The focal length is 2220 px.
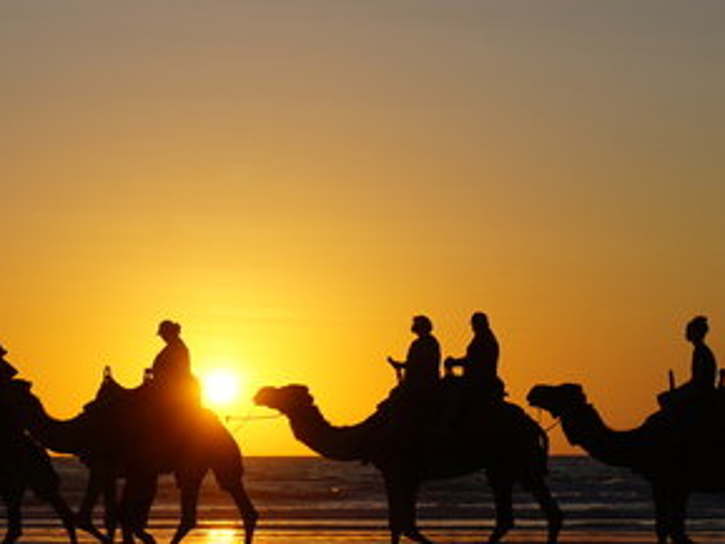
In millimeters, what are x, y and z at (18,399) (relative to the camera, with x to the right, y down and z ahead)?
(-3792, 1413, 24309)

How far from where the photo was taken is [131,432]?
75.9 ft

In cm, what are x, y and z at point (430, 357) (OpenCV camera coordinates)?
(70, 88, 2298)

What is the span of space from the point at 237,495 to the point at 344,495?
180ft

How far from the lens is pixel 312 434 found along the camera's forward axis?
2395 centimetres

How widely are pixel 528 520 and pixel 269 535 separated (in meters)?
14.8

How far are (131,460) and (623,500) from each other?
5410 centimetres

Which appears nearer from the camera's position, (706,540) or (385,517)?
(706,540)

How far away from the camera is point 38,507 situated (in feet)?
165

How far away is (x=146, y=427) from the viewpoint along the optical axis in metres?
23.0

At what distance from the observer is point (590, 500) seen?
7515 centimetres

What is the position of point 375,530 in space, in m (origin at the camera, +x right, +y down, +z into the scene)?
(0.24, 4.88, 41.82)

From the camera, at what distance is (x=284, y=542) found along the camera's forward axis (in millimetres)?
34248

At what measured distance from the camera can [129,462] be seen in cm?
2317

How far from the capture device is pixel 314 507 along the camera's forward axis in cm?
6084

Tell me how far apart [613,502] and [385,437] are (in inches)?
1968

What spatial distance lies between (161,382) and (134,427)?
0.55 m

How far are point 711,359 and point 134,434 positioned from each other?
238 inches

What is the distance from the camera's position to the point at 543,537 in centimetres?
3705
